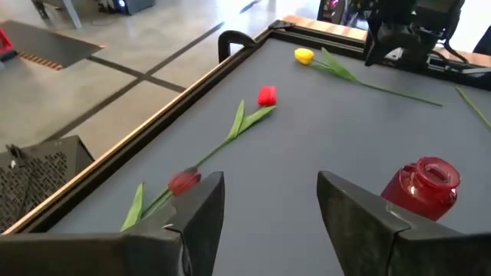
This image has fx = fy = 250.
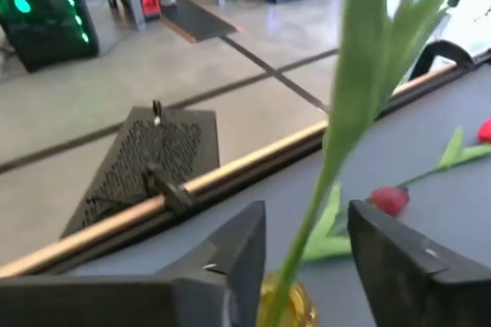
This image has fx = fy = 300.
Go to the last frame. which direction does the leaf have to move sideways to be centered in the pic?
left
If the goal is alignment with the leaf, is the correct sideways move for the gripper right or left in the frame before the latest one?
left
